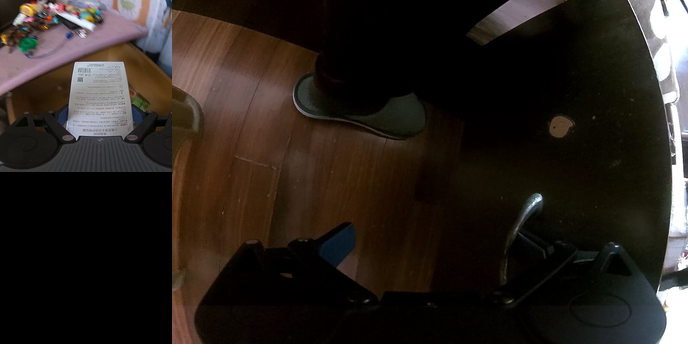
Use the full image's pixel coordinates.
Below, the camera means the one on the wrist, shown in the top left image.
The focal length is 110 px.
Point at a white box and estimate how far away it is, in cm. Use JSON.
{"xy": [99, 98], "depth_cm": 12.7}
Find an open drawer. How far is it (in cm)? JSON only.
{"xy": [152, 72], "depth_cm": 27.8}
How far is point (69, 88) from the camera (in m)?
0.375
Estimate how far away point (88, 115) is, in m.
0.118
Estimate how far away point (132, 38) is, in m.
0.272
